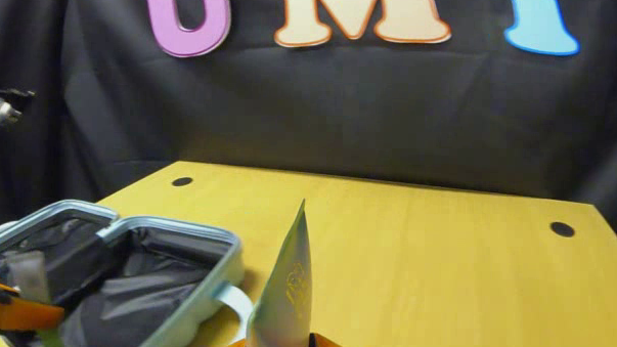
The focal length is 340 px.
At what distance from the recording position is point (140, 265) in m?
0.446

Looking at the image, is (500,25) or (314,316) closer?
(314,316)

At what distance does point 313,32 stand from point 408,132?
32.0 centimetres

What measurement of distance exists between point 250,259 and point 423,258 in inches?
10.76

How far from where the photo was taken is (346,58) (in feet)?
2.180

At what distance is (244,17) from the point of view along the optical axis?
680 mm

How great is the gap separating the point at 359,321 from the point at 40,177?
960mm

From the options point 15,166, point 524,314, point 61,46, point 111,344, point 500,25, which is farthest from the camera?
point 61,46

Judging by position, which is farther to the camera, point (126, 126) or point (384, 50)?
point (126, 126)

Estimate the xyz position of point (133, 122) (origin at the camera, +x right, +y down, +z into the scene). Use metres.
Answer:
(-0.530, -0.188, 0.897)

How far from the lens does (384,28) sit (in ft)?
2.018

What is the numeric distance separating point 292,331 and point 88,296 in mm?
414

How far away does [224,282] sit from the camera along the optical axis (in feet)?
1.207

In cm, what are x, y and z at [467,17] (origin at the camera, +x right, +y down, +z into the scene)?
(33.7, -37.2, 56.0)

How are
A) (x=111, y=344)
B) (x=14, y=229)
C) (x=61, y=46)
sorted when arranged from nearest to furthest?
(x=111, y=344), (x=14, y=229), (x=61, y=46)

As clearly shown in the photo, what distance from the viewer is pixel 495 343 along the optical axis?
30.4 centimetres

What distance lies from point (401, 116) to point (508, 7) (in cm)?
38.9

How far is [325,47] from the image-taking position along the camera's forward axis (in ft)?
2.182

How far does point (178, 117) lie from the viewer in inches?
33.17

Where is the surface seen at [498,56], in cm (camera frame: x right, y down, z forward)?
(40.3, -28.2, 56.8)

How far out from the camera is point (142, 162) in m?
0.938

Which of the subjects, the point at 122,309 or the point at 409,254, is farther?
the point at 409,254

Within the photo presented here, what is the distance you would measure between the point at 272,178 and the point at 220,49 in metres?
0.383
